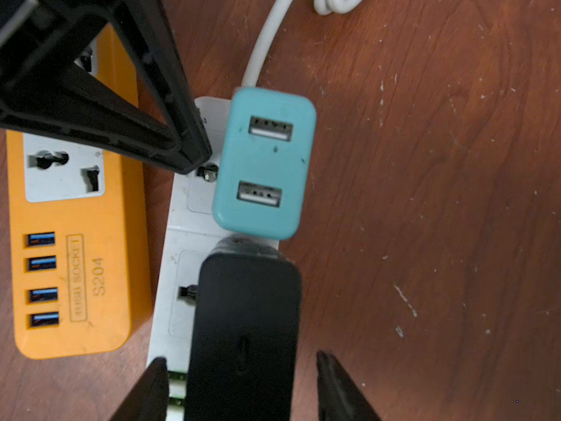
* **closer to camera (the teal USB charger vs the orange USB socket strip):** the teal USB charger
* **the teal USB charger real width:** 0.026 m
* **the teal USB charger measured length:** 0.040 m
